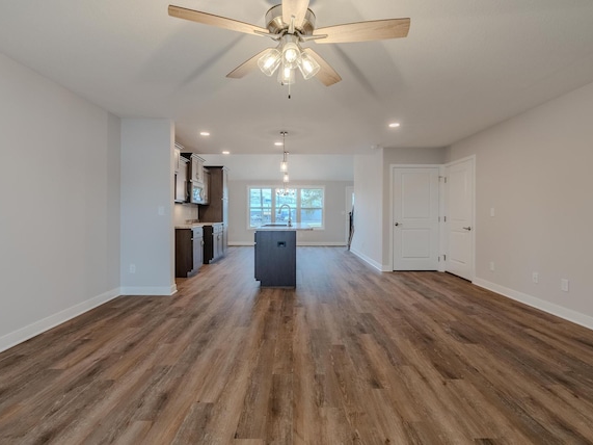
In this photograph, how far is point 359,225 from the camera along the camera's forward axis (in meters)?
7.78

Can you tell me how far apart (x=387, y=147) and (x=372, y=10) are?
392cm

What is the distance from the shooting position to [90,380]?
77.4 inches

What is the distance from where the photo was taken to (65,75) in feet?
9.07

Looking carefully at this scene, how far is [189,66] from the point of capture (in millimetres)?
2565

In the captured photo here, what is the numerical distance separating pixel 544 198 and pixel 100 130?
540 centimetres

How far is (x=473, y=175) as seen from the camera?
4.73 metres

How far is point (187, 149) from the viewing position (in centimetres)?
592

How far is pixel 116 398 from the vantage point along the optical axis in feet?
5.78

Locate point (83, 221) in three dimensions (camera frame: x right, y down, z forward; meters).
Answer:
(-2.43, -0.01, 3.34)

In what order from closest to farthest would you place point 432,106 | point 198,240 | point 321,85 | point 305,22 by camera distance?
point 305,22 → point 321,85 → point 432,106 → point 198,240

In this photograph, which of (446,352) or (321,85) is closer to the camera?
(446,352)

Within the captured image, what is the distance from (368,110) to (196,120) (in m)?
2.31

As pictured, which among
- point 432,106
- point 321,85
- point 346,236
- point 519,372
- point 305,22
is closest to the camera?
point 305,22

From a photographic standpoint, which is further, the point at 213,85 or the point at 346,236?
the point at 346,236

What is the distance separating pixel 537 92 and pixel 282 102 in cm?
274

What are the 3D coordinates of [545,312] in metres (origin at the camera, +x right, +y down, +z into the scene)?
(2.84, 1.02, 3.24)

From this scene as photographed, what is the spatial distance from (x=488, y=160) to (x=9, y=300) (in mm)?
5869

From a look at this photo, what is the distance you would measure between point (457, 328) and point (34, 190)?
4.22 m

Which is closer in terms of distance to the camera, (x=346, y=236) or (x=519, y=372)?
(x=519, y=372)

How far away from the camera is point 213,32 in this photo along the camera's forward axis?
2120 mm

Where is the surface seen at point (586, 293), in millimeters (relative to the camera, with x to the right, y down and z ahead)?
(2918, 716, 2860)

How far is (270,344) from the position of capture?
8.17ft
